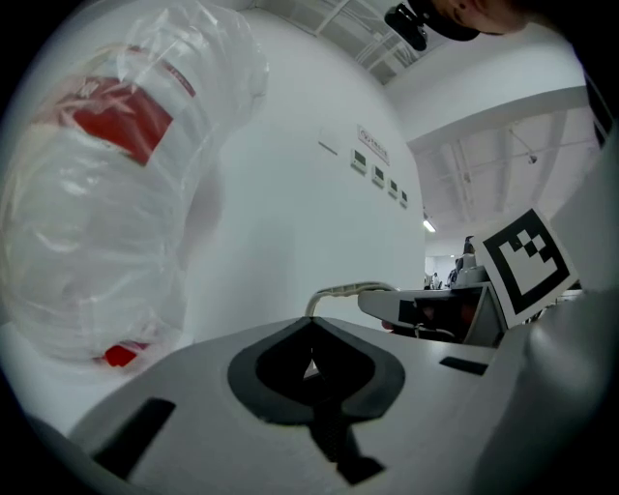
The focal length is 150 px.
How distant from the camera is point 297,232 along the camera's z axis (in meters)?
0.375

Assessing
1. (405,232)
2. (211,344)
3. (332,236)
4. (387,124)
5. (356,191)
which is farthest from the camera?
(387,124)

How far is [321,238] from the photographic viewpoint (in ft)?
1.357

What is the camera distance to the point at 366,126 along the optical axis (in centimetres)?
62.3

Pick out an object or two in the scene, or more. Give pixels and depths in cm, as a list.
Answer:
- handle [348, 289]: 17.6 cm

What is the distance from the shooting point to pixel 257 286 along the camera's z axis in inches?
12.29

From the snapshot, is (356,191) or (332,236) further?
(356,191)

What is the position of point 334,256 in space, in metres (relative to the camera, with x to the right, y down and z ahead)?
(0.076, 0.031, 0.434)

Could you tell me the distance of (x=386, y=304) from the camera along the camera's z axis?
0.398ft

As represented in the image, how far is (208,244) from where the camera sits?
0.263 metres

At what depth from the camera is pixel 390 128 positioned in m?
0.824

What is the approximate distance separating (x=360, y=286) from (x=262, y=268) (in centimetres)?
22.8

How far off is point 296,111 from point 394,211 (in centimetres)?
61.3

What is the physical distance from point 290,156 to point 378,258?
492mm

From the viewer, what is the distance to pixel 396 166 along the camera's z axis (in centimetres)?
74.9

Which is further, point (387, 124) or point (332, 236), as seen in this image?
point (387, 124)

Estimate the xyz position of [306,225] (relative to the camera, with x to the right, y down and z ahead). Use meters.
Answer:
(-0.008, -0.055, 0.390)

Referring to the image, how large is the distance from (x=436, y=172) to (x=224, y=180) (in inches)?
158.03
